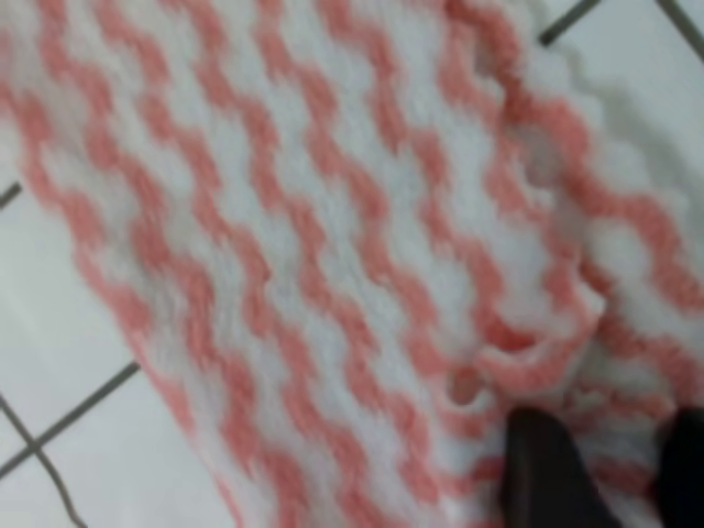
Seen from the camera, the spot at (344, 125) lies at a depth of 13 centimetres.
Looking at the spot at (552, 39) and the towel at pixel (331, 243), the camera sits closer to the spot at (552, 39).
The spot at (581, 64) has a depth from the camera of 11 centimetres.
Looking through the camera, the spot at (59, 441) is about 15 centimetres away.
Along the camera's viewing axis, the spot at (39, 416) is 15 centimetres out.
Looking through the camera, the spot at (32, 414) is about 15 centimetres away.
In this image, the depth of the spot at (208, 65) is roughly 14 centimetres.
